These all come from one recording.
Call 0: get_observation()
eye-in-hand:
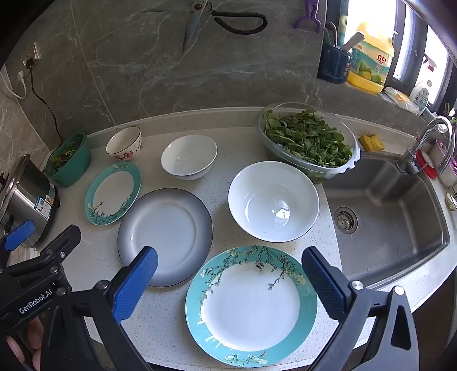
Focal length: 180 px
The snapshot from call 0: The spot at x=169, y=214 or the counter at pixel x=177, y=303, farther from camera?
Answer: the spot at x=169, y=214
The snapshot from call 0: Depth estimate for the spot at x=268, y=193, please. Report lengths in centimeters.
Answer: 37.4 centimeters
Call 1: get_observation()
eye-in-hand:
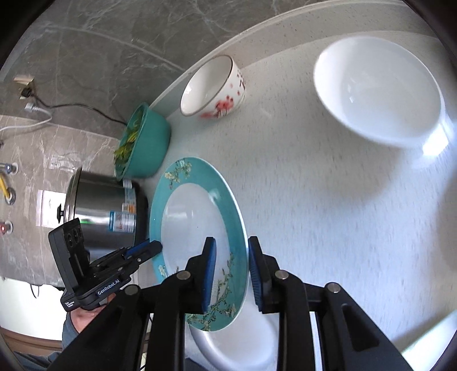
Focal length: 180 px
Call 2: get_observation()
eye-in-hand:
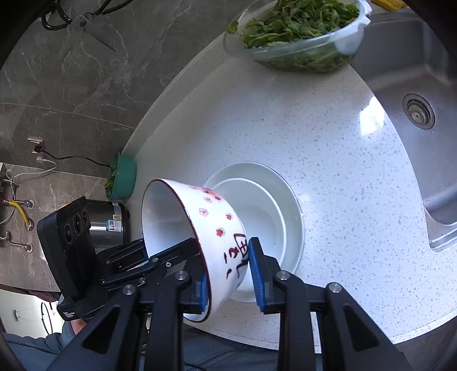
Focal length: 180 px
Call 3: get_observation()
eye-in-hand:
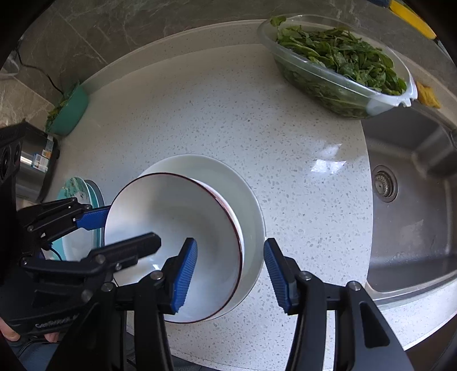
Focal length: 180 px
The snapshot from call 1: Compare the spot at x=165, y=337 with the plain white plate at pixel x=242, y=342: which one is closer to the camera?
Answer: the spot at x=165, y=337
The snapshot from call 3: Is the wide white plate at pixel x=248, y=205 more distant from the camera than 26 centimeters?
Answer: nope
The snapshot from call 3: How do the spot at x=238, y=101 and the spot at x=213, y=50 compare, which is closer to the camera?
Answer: the spot at x=238, y=101
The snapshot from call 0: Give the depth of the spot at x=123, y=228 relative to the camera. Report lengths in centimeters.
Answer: 34.4 centimeters
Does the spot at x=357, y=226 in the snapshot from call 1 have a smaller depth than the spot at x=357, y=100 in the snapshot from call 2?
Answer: yep
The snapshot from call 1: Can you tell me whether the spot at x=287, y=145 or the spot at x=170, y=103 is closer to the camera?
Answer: the spot at x=287, y=145
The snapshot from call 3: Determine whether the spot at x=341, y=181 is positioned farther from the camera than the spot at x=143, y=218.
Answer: yep
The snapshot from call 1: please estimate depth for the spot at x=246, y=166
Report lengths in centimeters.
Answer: 21.7 centimeters
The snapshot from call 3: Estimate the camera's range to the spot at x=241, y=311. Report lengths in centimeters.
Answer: 16.7 centimeters
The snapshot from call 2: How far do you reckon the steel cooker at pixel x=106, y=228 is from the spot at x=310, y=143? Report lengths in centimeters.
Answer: 61.6 centimeters
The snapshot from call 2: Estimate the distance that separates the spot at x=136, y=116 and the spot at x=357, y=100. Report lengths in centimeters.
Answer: 53.0 centimeters
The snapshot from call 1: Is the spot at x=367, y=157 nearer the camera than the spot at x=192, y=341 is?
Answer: yep
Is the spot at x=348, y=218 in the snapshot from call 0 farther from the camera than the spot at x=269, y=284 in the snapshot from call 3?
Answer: yep
